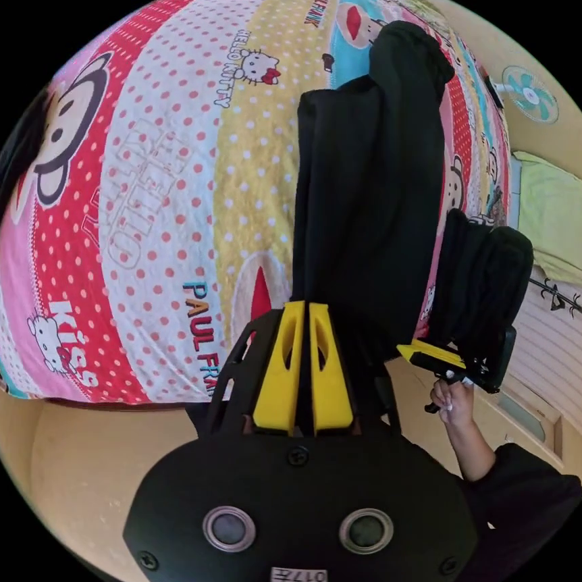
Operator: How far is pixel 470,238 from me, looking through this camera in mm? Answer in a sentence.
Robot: Pixel 470,238 lies at roughly 268 millimeters from the camera.
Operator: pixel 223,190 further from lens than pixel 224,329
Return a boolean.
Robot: False
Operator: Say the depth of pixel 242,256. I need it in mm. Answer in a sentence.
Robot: Seen from the camera, pixel 242,256 lies at a depth of 175 millimeters.
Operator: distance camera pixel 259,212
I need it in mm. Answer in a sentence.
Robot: From the viewpoint of this photo, pixel 259,212 is 170 millimeters away.
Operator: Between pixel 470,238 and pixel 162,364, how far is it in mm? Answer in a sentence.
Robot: Pixel 162,364 and pixel 470,238 are 535 millimeters apart.
